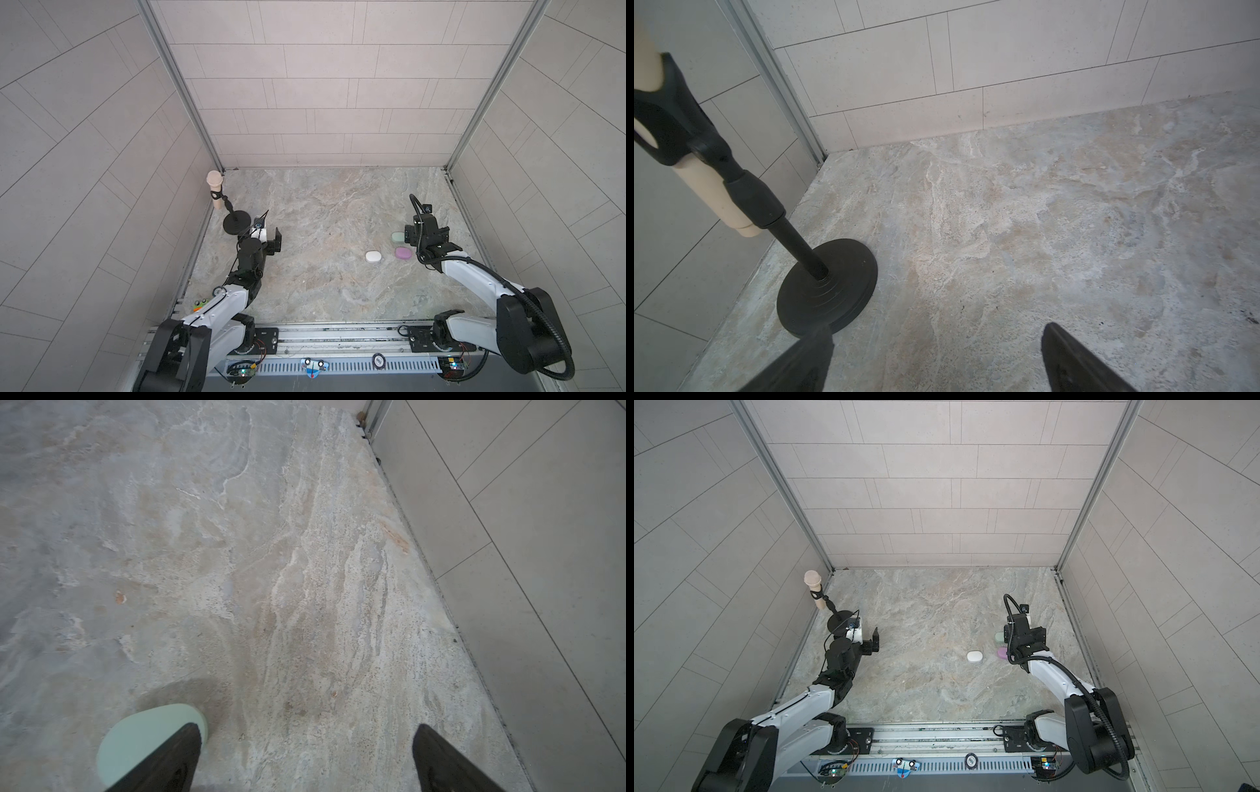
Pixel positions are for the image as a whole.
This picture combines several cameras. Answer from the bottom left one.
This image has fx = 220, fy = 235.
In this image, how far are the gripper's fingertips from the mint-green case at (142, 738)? 5.0 inches
